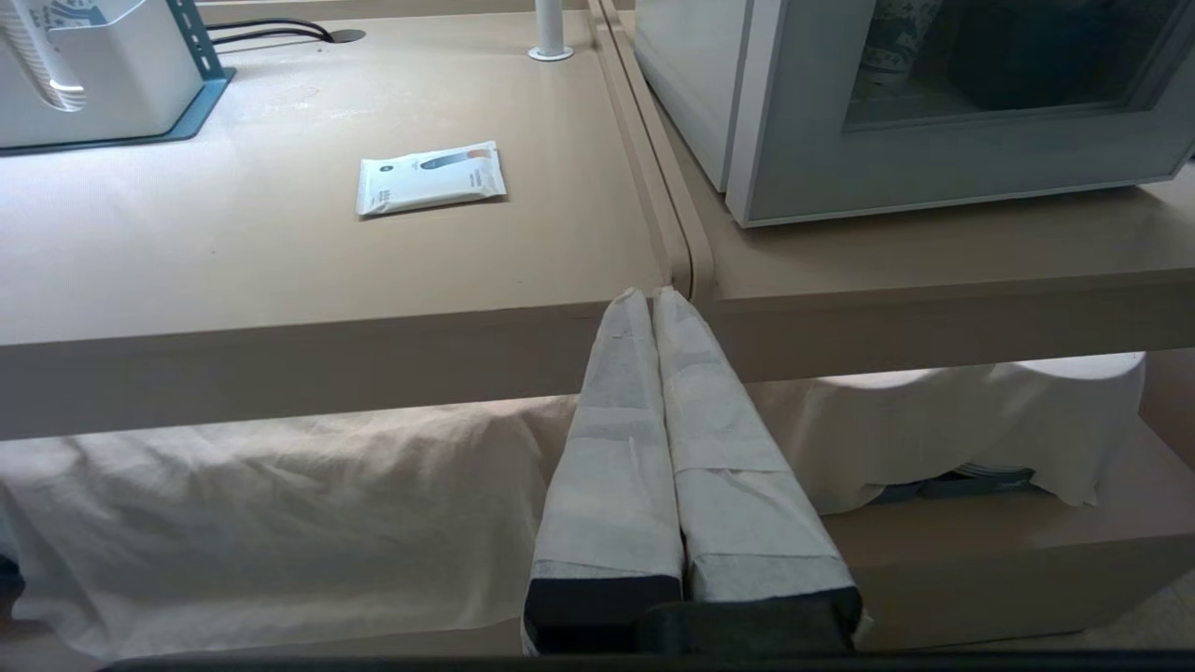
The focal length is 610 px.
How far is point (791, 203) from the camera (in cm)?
45.6
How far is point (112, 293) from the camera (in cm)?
43.5
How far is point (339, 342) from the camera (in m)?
0.421
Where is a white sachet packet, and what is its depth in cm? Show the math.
Location: (450, 175)
Edge pixels: (358, 189), (499, 168)
Span in pixels = √((499 − 358)² + (189 − 168)²) = 143 px
Physical span ≈ 12.4 cm
Depth = focal length × physical span ÷ span in pixels = 610 × 12.4 ÷ 143 = 52.9 cm
